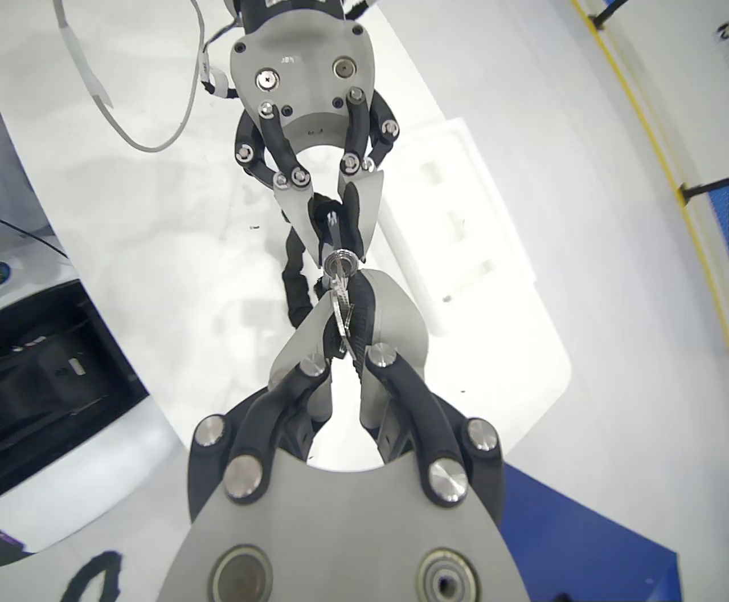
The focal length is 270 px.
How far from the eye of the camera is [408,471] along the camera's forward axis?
0.197ft

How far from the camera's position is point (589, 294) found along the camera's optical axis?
4.603 feet

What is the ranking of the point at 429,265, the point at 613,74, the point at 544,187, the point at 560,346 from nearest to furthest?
the point at 429,265 < the point at 560,346 < the point at 544,187 < the point at 613,74

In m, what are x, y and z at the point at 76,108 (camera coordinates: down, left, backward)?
(-0.235, 0.359, -0.311)

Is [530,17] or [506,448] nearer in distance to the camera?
[506,448]

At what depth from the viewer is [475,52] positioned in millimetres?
1293

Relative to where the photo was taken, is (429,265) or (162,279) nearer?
(162,279)

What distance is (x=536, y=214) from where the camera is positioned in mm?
1329

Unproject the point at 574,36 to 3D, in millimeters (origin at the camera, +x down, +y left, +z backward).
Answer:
(-1695, -1451, -1587)

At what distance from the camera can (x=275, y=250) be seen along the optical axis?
37.6 centimetres

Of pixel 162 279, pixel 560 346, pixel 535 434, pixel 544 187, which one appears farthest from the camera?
pixel 544 187

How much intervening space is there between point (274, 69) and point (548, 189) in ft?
5.501

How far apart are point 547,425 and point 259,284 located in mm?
1506

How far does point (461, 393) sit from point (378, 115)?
42.9cm

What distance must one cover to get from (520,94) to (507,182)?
1.794ft

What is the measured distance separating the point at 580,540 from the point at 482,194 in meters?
0.539

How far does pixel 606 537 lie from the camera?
324 millimetres

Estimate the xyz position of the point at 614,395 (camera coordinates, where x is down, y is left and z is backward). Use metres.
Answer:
(0.581, -1.433, -1.398)

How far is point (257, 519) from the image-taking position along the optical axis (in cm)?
5.2

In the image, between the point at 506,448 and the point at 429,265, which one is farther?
the point at 506,448

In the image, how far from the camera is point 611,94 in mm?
1664

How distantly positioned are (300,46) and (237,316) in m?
0.301

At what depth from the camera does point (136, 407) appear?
1.713 ft
